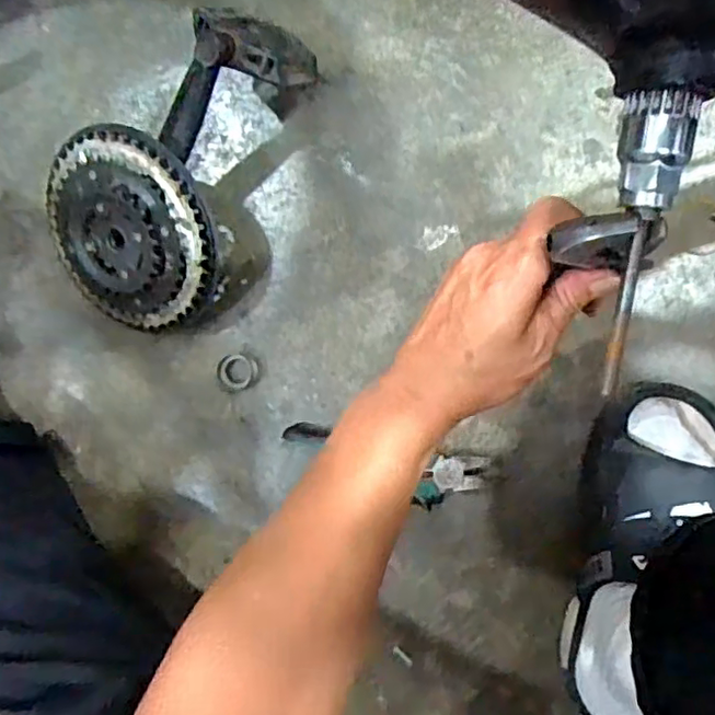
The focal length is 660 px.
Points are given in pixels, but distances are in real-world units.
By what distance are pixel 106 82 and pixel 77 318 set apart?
0.737 feet

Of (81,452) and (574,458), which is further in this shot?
(81,452)

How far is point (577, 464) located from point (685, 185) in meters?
0.25

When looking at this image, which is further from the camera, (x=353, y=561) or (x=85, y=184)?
(x=85, y=184)

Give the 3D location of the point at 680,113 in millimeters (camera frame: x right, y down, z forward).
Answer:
(138, -104, 279)

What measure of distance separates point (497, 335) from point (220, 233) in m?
0.35

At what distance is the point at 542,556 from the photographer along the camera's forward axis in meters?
0.57

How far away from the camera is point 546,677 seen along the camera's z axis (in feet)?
1.85

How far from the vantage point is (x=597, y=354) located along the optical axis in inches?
21.62

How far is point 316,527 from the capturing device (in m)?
0.31

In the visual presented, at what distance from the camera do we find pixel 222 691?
10.79 inches

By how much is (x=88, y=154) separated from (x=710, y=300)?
20.80 inches

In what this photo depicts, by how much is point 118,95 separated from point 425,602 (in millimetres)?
545

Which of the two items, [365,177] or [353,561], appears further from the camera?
[365,177]

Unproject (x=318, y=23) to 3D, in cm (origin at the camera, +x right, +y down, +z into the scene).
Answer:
(-3.6, -30.2, 59.4)

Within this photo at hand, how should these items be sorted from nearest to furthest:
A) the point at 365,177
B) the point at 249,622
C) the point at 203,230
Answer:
the point at 249,622
the point at 203,230
the point at 365,177

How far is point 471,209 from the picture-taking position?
57.4 centimetres

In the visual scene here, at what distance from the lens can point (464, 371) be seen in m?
0.34

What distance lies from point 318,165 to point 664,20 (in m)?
0.37

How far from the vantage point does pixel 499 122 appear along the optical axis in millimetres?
572

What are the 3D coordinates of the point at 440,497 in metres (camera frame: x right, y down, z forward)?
(0.072, 0.121, 0.568)

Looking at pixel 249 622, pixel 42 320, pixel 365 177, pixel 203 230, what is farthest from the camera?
pixel 42 320

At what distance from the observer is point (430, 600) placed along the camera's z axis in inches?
22.79
